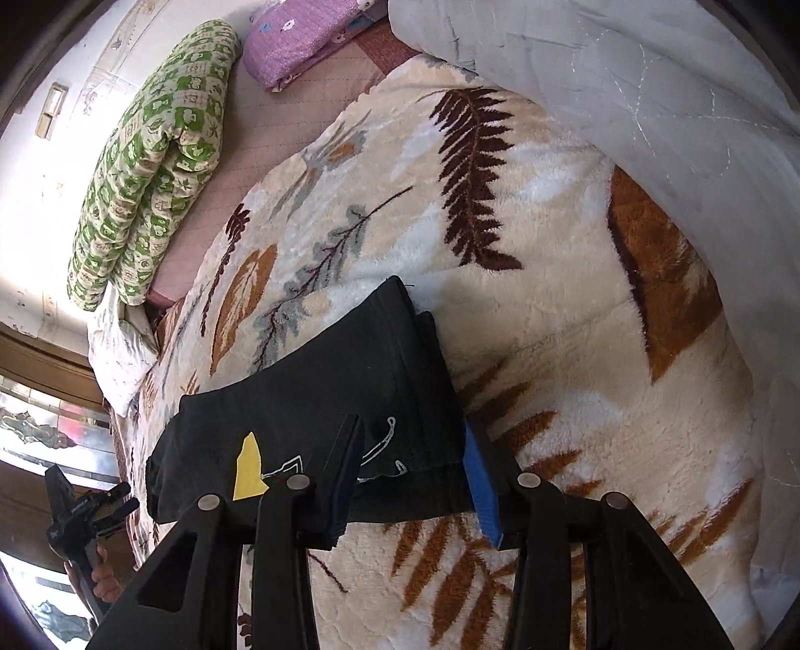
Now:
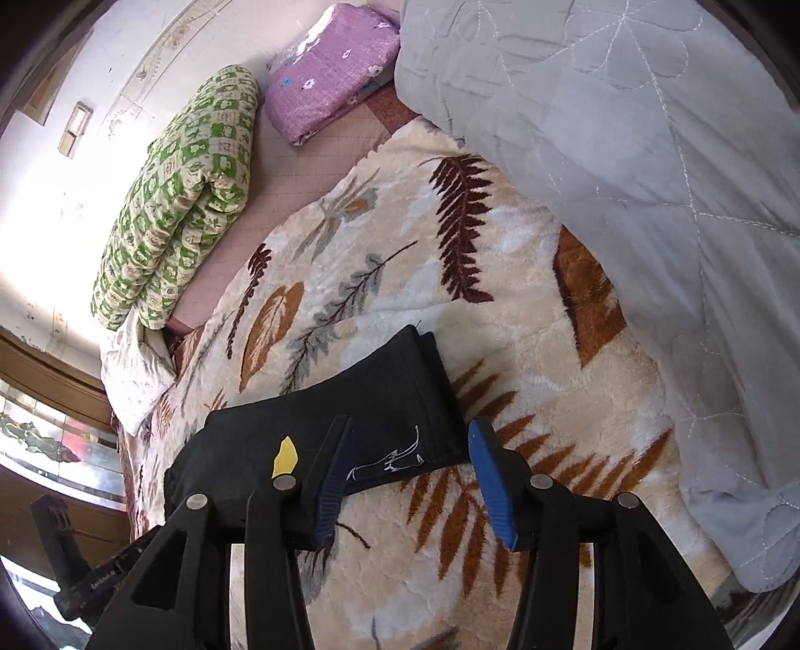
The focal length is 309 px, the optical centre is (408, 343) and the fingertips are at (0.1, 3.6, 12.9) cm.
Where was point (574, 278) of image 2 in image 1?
[641, 243]
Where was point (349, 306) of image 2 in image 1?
[324, 273]
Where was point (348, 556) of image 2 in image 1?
[322, 595]
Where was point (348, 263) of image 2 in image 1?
[326, 218]
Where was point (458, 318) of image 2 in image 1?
[469, 292]
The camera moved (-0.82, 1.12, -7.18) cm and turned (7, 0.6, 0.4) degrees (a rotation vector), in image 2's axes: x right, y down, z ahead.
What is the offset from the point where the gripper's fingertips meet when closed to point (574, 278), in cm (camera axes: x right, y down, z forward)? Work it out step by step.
Same point in image 1: (641, 243)
Lens distortion: too large to triangulate
Depth by eye ≈ 18.2 cm
Right of the camera ≈ 11.2 cm
Down from the camera ≈ -4.4 cm
Offset = (right, down, depth) - fingertips = (11.2, -4.4, 18.2) - (0.1, 3.6, 12.9) = (11.1, -8.0, 5.3) cm
Is that point where the fingertips would close? no
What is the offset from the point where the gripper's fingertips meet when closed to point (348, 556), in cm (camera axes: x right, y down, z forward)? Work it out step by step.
Same point in image 1: (322, 595)
Lens distortion: too large to triangulate
Depth by eye ≈ 19.0 cm
Right of the camera ≈ -4.6 cm
Down from the camera ≈ 16.2 cm
Offset = (right, down, depth) - fingertips = (-4.6, 16.2, 19.0) - (0.1, 3.6, 12.9) = (-4.7, 12.6, 6.1) cm
Is that point where the fingertips would close? no
